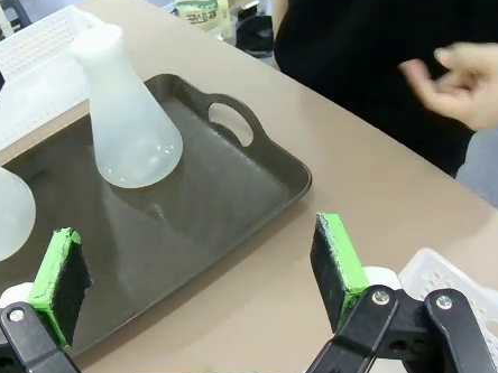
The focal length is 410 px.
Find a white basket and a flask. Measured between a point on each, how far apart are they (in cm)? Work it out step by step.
White basket: pixel (429, 273), depth ≈ 26.3 cm
Flask: pixel (137, 139), depth ≈ 41.6 cm
Offset in the image plane ≈ 25.8 cm
Depth offset = 41.6 − 26.3 = 15.3 cm
Distance = √(offset in the image plane² + depth offset²) = √(25.8² + 15.3²) = 30.0 cm
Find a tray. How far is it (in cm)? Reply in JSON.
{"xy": [151, 238], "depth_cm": 41.1}
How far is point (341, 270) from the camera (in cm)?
10.0
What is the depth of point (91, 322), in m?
0.353
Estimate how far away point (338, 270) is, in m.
0.101
